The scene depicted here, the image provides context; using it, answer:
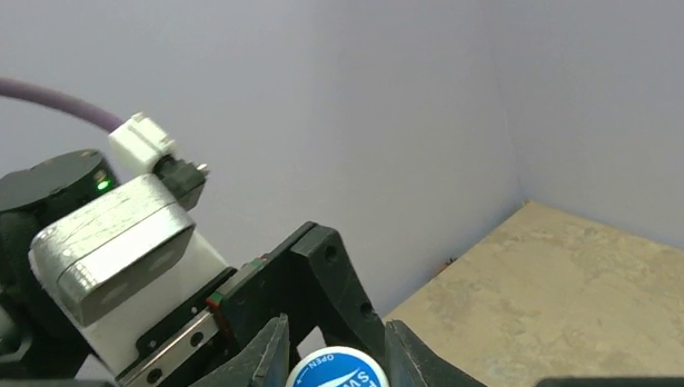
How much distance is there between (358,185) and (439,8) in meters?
0.31

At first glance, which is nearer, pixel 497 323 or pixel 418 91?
pixel 497 323

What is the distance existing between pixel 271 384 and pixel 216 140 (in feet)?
2.01

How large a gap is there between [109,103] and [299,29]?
0.27 metres

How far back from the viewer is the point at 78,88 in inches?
22.67

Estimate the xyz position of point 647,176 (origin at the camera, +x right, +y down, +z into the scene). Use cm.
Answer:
(46.1, -2.6, 72.0)

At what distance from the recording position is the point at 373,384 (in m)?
0.11

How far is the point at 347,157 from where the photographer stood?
0.77m

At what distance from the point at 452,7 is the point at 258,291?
71.4 cm

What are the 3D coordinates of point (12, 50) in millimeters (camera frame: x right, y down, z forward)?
(-363, -157, 536)

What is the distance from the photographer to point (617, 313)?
0.68 m

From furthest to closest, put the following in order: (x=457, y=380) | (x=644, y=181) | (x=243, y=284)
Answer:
(x=644, y=181) → (x=243, y=284) → (x=457, y=380)

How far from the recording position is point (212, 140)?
2.184ft

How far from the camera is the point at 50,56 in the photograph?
21.83 inches

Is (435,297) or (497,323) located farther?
(435,297)

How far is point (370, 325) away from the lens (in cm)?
22.0

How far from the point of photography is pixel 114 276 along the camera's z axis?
13.9 centimetres

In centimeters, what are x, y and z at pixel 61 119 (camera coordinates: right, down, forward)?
(-33.2, -8.7, 57.4)

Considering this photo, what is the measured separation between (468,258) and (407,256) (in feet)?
0.39

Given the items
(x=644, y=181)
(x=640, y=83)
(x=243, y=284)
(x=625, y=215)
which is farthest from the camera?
(x=625, y=215)

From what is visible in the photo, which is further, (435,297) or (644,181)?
(435,297)

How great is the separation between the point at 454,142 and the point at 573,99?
0.20m

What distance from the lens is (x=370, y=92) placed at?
762 mm
